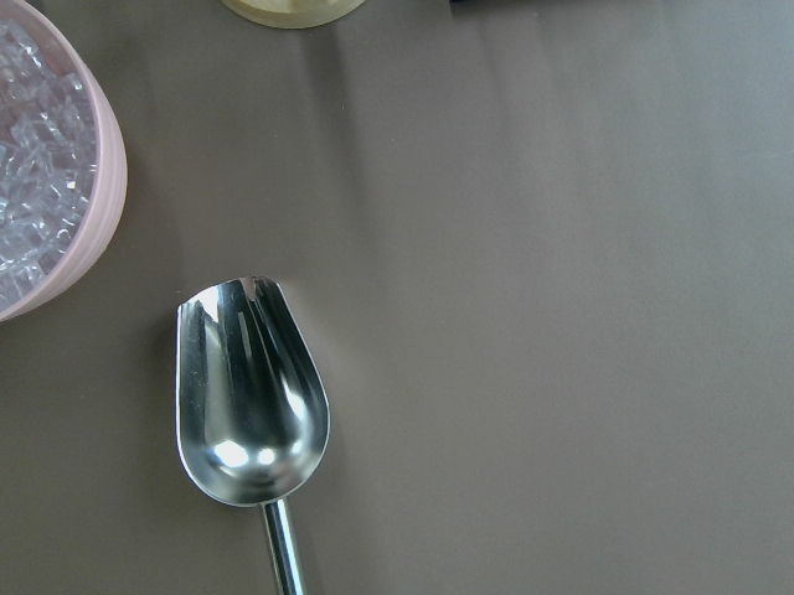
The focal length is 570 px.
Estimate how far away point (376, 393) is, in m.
0.398
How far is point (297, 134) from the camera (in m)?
0.404
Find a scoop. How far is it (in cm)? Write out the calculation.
Location: (252, 397)
Edges: (176, 436), (328, 436)
Size in pixels = 328 - 176 = 152 px
Real size ≈ 9.6 cm
Depth = focal length · real size / size in pixels = 570 · 9.6 / 152 = 36.0 cm
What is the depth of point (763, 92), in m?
0.399
